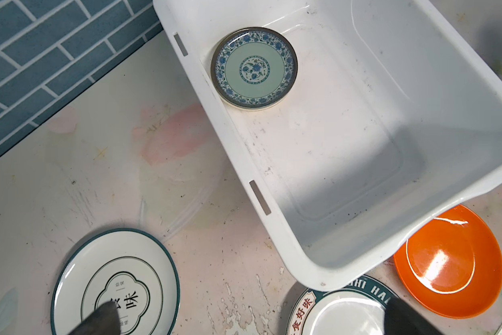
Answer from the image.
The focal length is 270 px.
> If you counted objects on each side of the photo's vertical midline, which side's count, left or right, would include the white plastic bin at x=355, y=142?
Right.
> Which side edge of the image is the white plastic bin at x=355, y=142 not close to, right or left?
Left.
